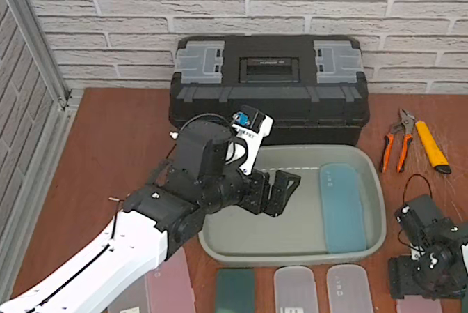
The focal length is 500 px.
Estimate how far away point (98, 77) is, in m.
1.240
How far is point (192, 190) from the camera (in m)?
0.625
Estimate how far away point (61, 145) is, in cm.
115.0
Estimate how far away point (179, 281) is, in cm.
92.3
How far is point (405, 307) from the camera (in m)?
0.891
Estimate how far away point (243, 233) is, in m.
0.985
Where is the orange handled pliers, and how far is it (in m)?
(405, 126), 1.166 m
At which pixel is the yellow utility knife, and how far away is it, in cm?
(437, 159), 109.7 cm
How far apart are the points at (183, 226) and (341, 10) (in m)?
0.682
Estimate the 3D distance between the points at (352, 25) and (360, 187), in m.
0.362
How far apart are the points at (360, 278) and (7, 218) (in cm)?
73.2
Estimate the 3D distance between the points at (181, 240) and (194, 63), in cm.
53.6
